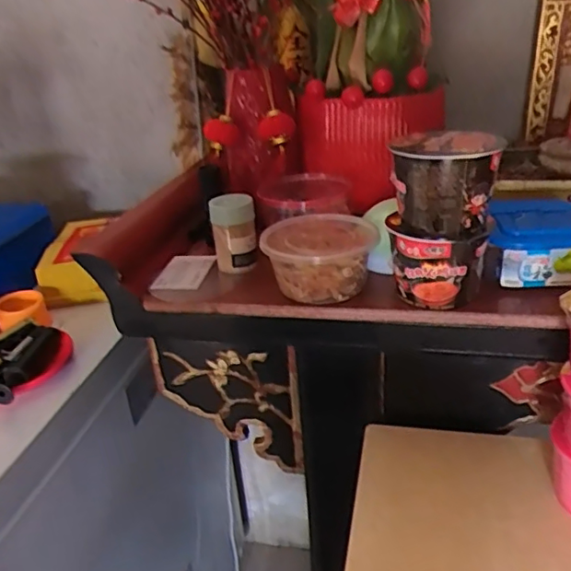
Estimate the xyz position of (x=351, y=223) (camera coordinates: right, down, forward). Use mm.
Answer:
(70, -66, 614)

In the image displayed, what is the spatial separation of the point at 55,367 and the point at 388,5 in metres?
0.607

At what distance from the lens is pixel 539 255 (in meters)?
0.544

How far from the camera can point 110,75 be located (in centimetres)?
112.2

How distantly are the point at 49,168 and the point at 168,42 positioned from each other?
1.250 ft

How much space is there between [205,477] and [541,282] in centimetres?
113.0

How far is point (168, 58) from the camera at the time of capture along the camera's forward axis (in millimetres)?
1023

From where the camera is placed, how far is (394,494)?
0.565 m

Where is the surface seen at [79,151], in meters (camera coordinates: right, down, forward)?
(-0.432, -0.281, 1.211)

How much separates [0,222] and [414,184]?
2.604 feet

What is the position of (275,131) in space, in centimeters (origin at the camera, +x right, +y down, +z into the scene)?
(-1.2, -18.8, 70.4)

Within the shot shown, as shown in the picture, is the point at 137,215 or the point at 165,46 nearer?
the point at 137,215

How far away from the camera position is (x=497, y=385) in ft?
2.023

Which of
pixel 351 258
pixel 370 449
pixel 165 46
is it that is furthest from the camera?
pixel 165 46

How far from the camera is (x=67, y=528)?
72.3 cm

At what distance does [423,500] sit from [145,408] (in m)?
0.499

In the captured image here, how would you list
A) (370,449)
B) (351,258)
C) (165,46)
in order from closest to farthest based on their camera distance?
1. (351,258)
2. (370,449)
3. (165,46)

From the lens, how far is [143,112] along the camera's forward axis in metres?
1.174

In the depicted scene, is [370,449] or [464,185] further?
[370,449]

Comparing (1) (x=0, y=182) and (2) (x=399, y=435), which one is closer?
(2) (x=399, y=435)

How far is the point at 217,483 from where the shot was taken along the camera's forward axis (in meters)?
1.520

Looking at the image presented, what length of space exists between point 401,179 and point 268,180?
249 millimetres

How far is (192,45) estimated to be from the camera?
0.969 metres
